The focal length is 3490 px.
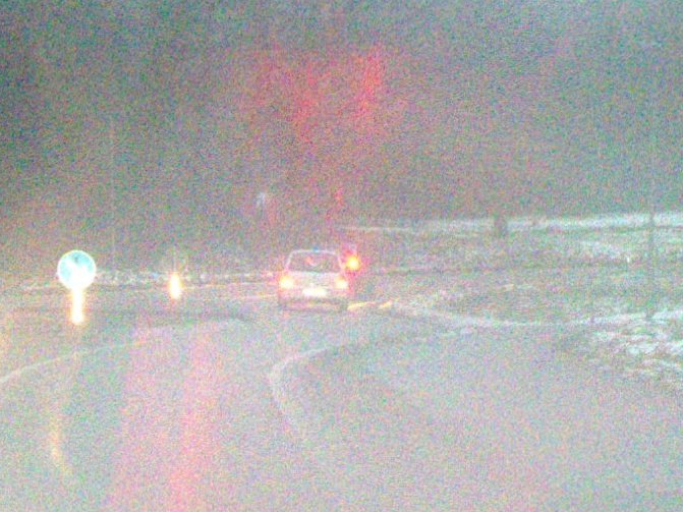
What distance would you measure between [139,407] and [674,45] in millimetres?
26167

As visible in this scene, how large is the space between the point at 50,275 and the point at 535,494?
113ft

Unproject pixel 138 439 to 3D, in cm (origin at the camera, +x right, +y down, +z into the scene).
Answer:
(-317, 286, 5464)

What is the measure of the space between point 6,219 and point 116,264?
187cm

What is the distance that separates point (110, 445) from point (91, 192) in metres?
3.95

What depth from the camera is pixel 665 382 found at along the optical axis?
119 feet

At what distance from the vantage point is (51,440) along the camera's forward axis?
54.5 meters

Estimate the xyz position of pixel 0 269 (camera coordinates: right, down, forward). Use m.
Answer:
(-5.35, 0.20, 54.63)

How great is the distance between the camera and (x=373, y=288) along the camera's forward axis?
78861mm

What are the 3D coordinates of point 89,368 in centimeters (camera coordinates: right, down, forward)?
(-395, 177, 5462)

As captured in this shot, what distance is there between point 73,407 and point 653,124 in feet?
86.0

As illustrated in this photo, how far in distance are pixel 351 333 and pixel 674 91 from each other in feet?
162

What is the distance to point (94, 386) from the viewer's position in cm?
5463

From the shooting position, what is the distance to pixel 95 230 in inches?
2150

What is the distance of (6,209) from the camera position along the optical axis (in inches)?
2148

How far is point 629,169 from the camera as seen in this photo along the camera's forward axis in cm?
2953

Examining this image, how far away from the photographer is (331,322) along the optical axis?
78.9 meters

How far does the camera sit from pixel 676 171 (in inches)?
1165
